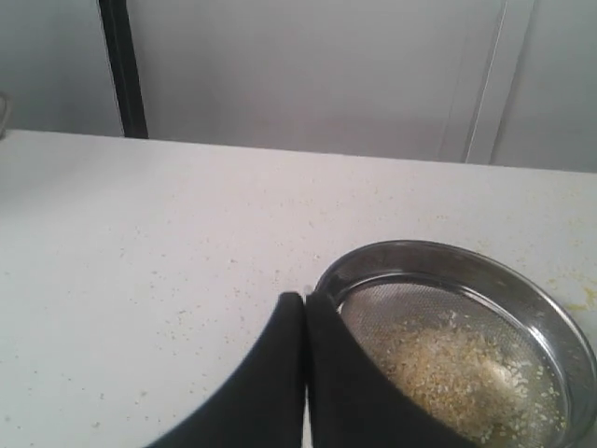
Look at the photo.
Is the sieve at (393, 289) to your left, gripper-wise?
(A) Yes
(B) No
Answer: B
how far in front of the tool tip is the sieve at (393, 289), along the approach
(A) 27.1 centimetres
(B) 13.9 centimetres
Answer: A
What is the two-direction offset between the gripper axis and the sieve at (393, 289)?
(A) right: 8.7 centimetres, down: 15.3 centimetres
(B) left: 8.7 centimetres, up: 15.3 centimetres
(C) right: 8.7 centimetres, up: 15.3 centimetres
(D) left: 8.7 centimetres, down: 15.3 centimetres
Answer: A
